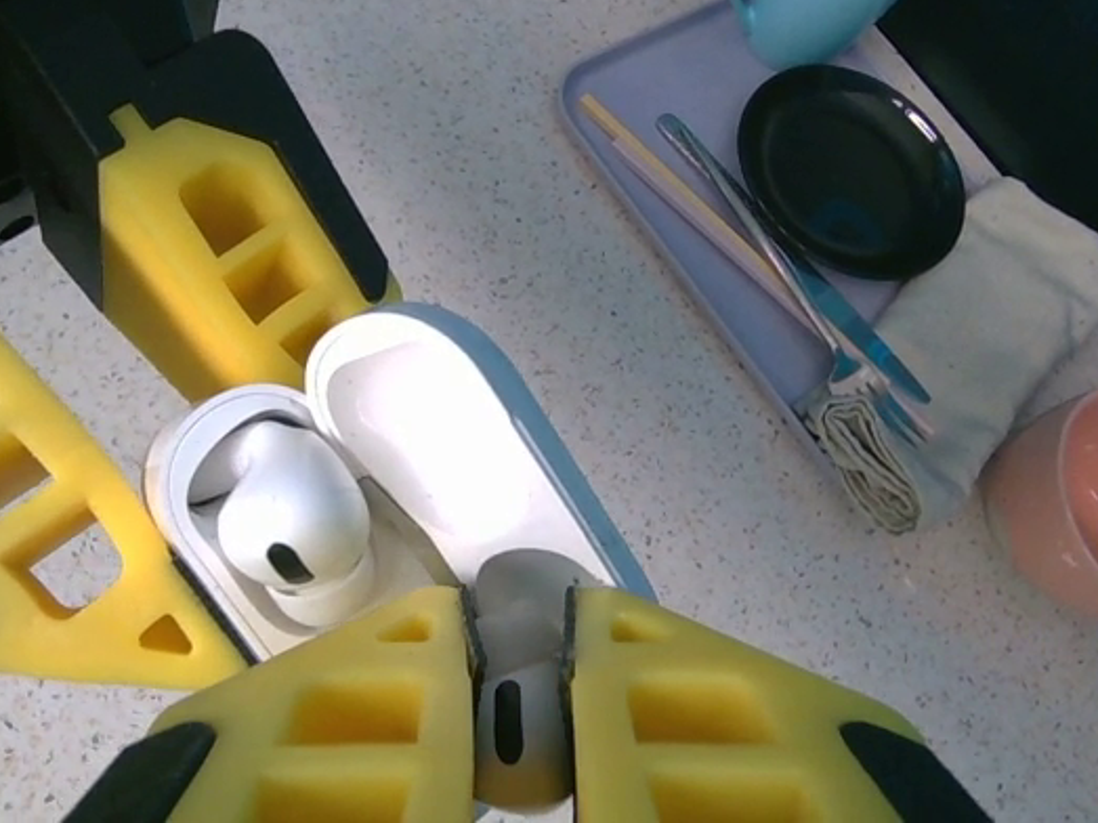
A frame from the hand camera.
Does the cloth at 1027,282 need to be pushed right or left to be horizontally centred in the photo?
=> Left.
Which side of the black plate at 851,171 is the charging case at 458,460 on in the image, left or right?
=> Left.
If a person carried the charging case at 458,460 to the tray at 691,68, would they be moving it farther from the camera or closer to the camera?
=> Farther.
From the camera's view, to reach the charging case at 458,460, which way must the tray at 691,68 travel horizontally?
=> Left.
Against the black plate at 851,171, is the charging case at 458,460 nearer to or farther from the camera? Reply closer or farther.
=> Closer.
